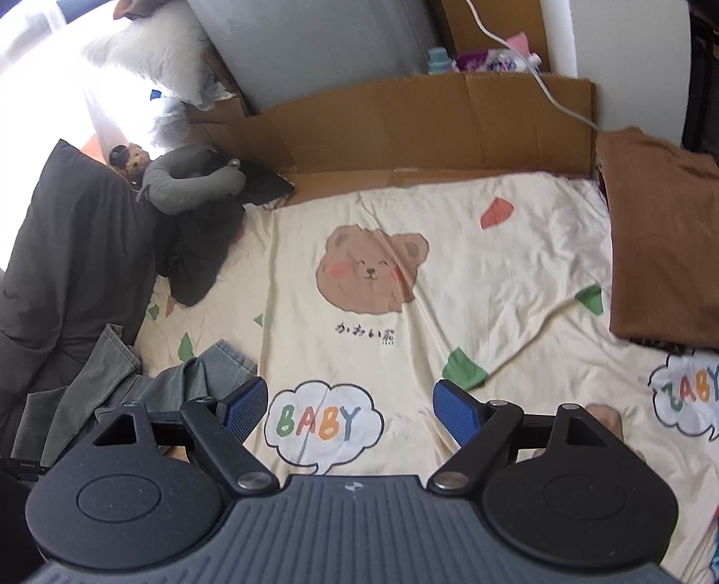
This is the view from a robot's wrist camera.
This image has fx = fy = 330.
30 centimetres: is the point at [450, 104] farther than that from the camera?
yes
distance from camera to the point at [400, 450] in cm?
approximately 38.7 centimetres
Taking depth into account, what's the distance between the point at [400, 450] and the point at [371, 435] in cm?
approximately 4.6 centimetres
